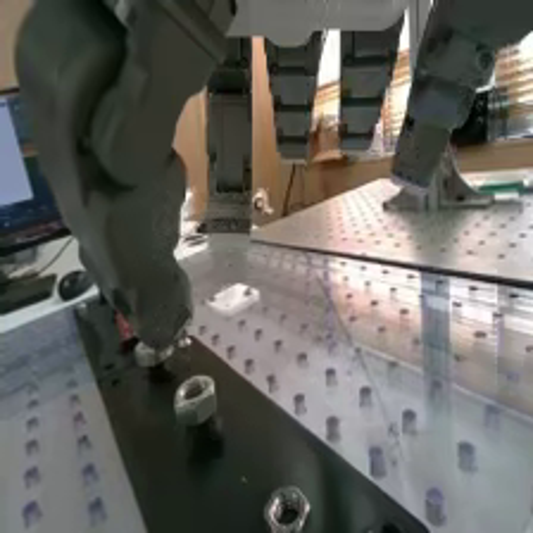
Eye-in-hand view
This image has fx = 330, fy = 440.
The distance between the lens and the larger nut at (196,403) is 14.7 centimetres.
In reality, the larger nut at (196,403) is 1.9 centimetres wide.
